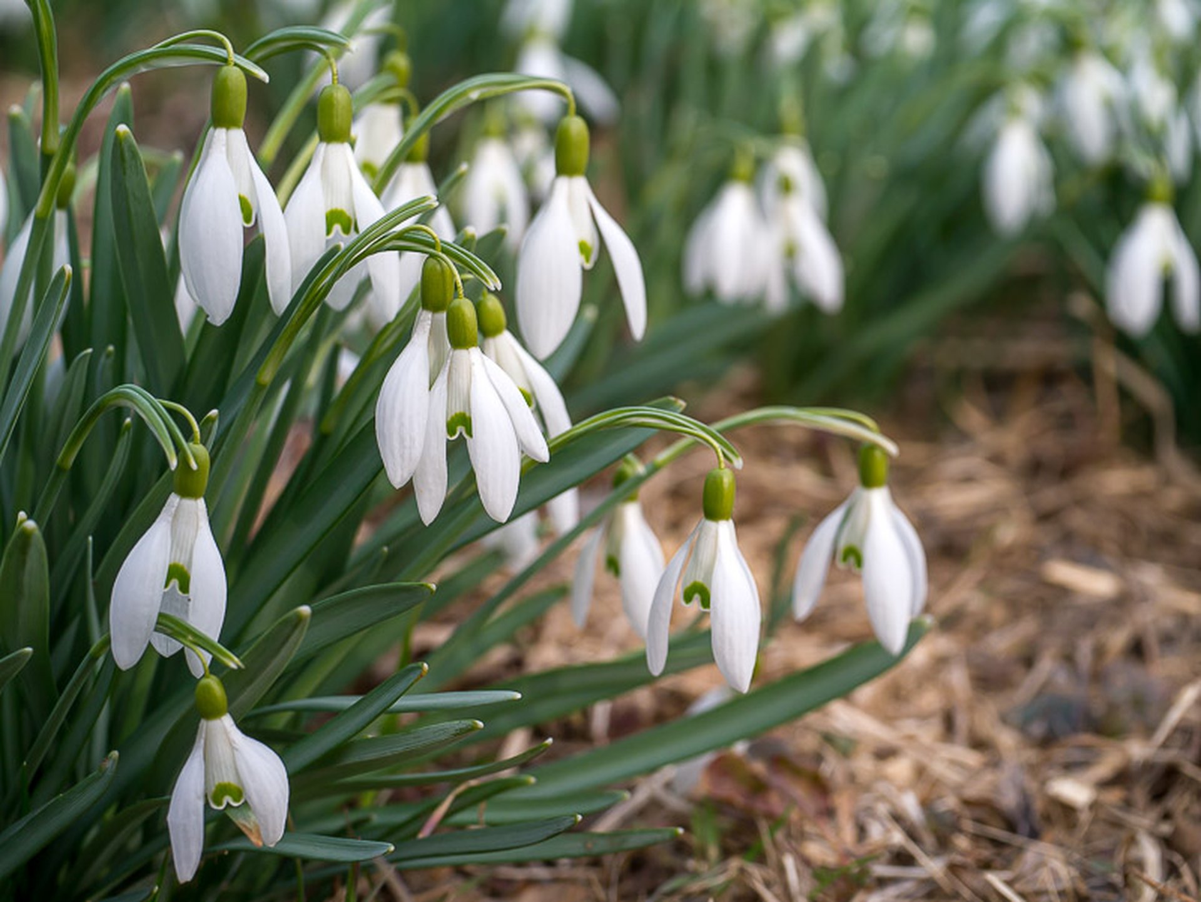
For the white outer petal at column 212, row 232, the width is 0.8cm.
The true length of the white outer petal at column 212, row 232, not its pixel size, is 2.4cm.
In camera coordinates, the white outer petal at column 212, row 232 has a depth of 25.2cm.
